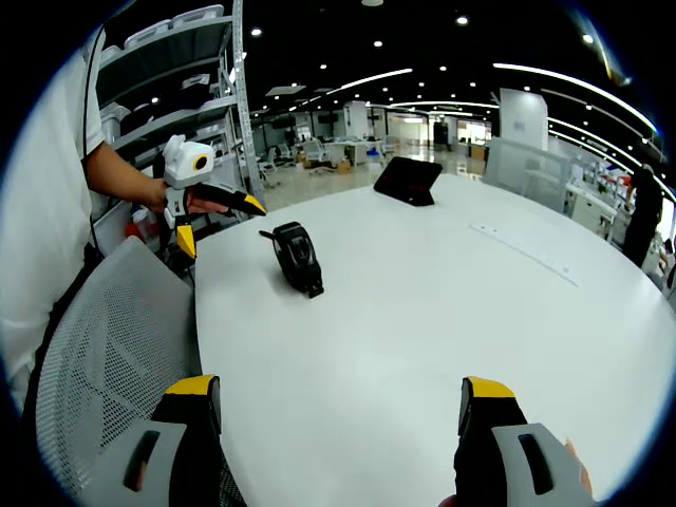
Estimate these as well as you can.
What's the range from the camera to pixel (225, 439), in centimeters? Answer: Approximately 14.0 centimeters.
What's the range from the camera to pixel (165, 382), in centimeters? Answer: Approximately 16.9 centimeters.
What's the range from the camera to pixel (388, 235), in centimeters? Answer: Approximately 42.3 centimeters.
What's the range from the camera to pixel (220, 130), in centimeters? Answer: Approximately 179.4 centimeters.
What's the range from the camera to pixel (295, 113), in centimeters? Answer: Approximately 489.0 centimeters.
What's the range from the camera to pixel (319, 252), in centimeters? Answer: Approximately 39.2 centimeters.
